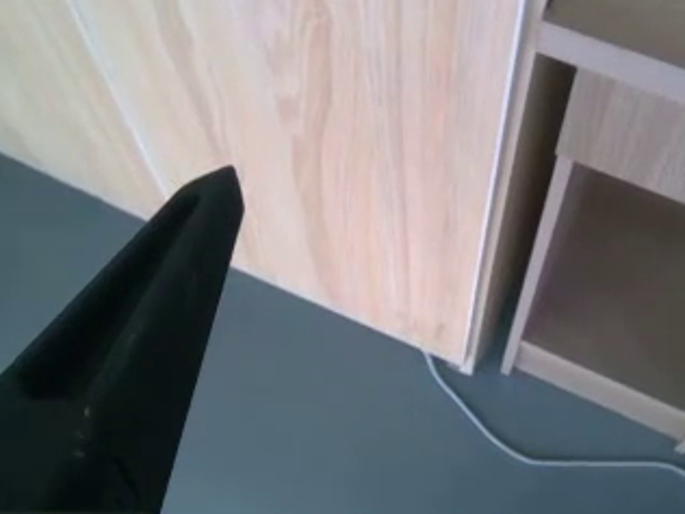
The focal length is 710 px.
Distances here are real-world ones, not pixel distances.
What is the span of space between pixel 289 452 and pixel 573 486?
1.297ft

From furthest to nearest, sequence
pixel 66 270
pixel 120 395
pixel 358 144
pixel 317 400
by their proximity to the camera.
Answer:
pixel 66 270 > pixel 317 400 > pixel 358 144 > pixel 120 395

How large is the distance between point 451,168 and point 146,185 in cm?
49.5

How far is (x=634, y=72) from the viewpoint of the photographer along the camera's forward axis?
0.432m

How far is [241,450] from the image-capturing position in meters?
1.027

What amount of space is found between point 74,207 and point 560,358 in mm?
830

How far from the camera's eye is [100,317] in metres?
0.101

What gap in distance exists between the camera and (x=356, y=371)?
1065 mm

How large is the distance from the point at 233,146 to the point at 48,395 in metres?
0.681

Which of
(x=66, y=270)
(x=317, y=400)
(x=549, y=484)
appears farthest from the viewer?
(x=66, y=270)

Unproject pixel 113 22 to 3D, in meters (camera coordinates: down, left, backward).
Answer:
(-0.213, 0.204, -0.672)

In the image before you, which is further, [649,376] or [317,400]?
[317,400]

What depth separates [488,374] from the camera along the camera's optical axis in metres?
1.042

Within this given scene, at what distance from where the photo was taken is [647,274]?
960 millimetres

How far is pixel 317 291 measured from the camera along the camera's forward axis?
968 millimetres

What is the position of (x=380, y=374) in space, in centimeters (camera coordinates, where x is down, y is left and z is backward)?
(17.4, -6.3, -105.9)

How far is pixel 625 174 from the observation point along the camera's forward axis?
1.753 ft

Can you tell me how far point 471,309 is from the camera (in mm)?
806

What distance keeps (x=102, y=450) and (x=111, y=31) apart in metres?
0.669

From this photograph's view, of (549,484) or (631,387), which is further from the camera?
(549,484)

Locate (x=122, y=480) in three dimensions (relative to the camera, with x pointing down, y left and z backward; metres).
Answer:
(0.027, 0.026, -0.093)

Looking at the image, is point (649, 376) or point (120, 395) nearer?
point (120, 395)

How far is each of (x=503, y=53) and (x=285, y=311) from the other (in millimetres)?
716
